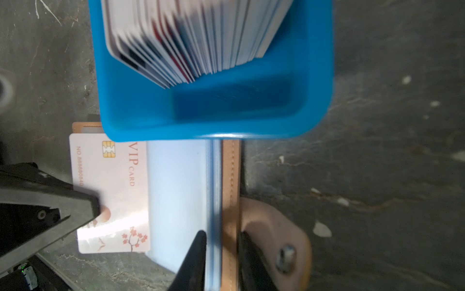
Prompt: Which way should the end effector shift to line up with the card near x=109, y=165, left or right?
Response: Left, that's it.

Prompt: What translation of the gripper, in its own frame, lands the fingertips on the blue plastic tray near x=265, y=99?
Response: Looks like 2.1 centimetres right, 7.0 centimetres up and 2.3 centimetres forward.

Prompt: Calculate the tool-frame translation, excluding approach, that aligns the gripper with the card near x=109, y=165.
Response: In the gripper's frame, pointing the fingers straight at the card near x=109, y=165 calls for a shift of 8.6 centimetres left and 2.2 centimetres up.

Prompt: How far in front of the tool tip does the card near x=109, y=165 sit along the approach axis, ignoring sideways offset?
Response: It's 3.8 centimetres.

